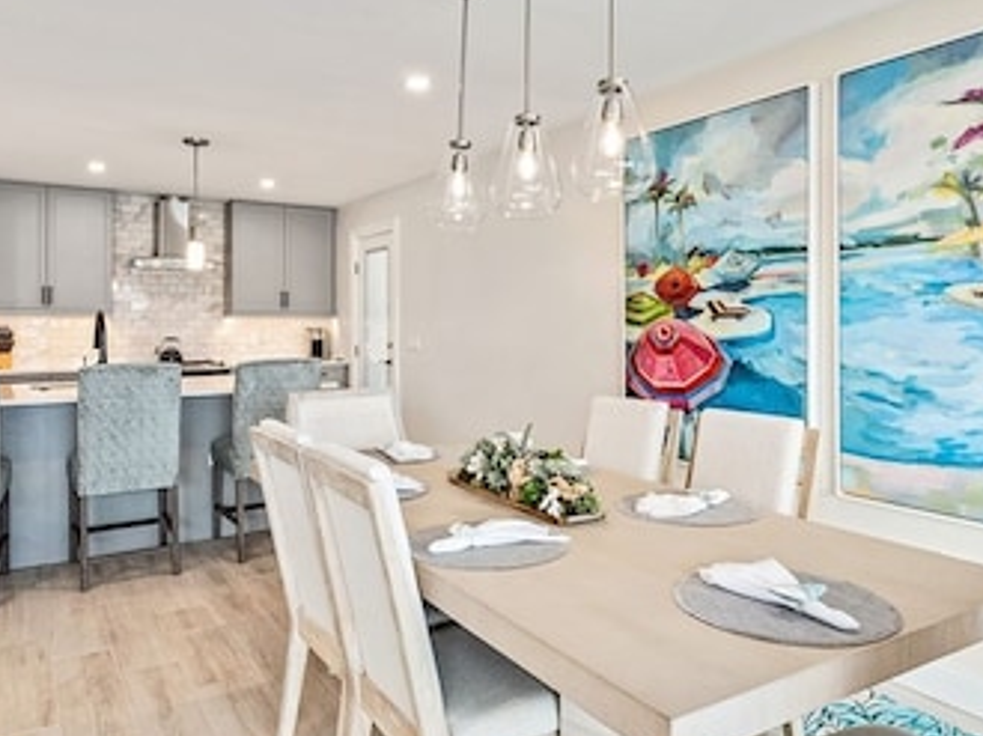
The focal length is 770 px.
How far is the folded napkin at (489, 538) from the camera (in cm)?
181.7
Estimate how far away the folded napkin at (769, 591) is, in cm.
146.4
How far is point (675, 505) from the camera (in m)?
2.14
